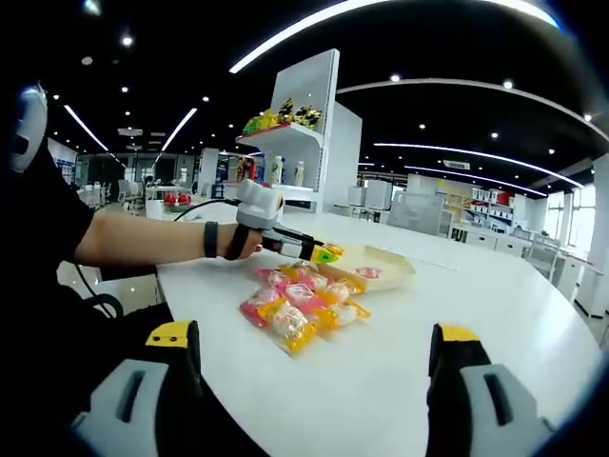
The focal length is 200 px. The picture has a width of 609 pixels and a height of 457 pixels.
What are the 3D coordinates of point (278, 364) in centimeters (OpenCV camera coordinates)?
(-3.2, 12.4, 15.5)

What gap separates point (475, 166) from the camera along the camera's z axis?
14.623 ft

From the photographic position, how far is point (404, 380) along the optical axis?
0.14 meters

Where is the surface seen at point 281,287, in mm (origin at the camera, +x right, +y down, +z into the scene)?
(-45, 79, 269)

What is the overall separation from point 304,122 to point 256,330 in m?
1.24

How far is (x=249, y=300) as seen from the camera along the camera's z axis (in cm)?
22.5

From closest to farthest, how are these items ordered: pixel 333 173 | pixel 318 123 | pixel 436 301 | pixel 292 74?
pixel 436 301 → pixel 318 123 → pixel 292 74 → pixel 333 173

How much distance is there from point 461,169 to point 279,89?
19.497ft

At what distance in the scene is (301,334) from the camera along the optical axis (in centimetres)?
18.7

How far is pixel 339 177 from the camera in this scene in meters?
3.28

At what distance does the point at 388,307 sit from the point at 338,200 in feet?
10.30

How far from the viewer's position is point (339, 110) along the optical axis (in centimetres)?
298.5

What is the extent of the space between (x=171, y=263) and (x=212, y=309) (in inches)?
7.33

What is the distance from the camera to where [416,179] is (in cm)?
530.2

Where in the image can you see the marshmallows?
(300, 307)

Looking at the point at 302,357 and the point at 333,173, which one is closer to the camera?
the point at 302,357

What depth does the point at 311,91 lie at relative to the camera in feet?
4.11

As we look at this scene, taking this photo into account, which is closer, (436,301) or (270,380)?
(270,380)
